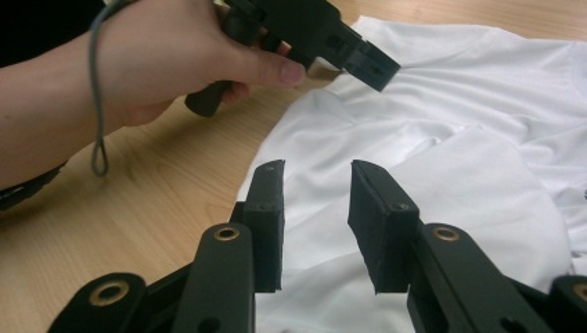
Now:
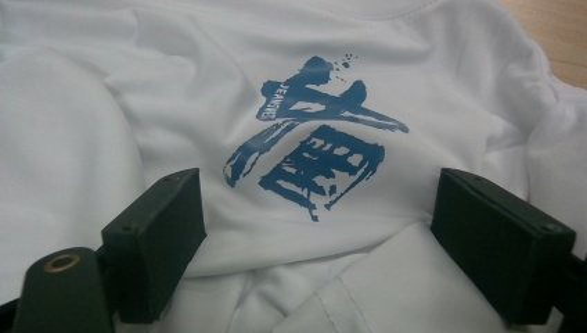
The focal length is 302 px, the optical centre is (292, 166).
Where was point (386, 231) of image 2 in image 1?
out of view
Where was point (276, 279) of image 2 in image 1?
out of view
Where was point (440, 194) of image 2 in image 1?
on the gripper
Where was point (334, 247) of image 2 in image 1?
out of view
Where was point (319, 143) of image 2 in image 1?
out of view
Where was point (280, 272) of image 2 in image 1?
out of view
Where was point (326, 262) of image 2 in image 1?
out of view
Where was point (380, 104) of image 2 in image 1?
out of view
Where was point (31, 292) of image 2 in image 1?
on the gripper
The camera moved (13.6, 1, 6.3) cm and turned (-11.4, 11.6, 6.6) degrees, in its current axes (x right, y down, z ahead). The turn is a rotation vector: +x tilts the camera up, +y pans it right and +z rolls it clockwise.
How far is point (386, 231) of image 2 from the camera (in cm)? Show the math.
Match in image 1: out of view, so can't triangulate
Depth by eye: about 9.2 cm
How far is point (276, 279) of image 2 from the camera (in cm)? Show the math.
Match in image 1: out of view, so can't triangulate
Depth by eye: about 8.6 cm
